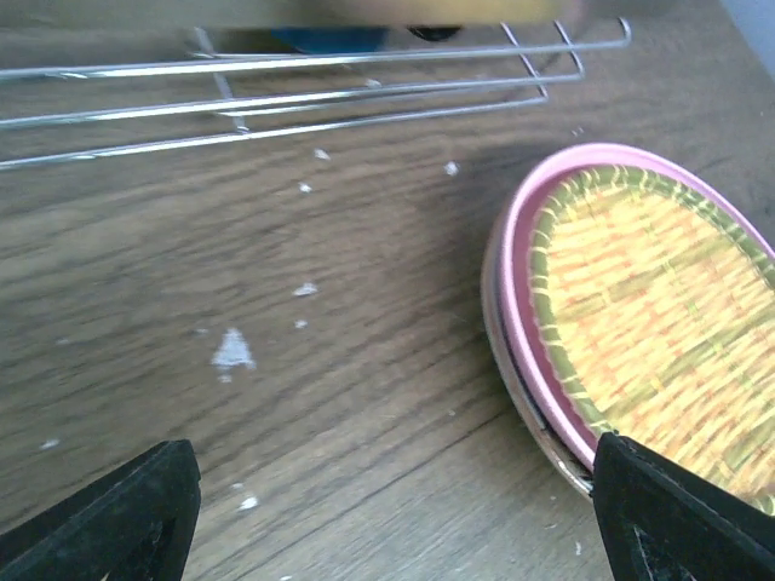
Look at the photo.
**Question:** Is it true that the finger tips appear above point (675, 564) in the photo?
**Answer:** Yes.

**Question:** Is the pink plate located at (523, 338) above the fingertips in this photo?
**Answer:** Yes.

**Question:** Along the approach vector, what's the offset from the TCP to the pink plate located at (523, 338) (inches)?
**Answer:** It's 4 in.

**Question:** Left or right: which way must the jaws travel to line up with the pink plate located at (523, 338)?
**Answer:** Right, as far as I can tell.

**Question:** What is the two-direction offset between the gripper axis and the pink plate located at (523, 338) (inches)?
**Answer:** Move 2 in right and 1 in down.

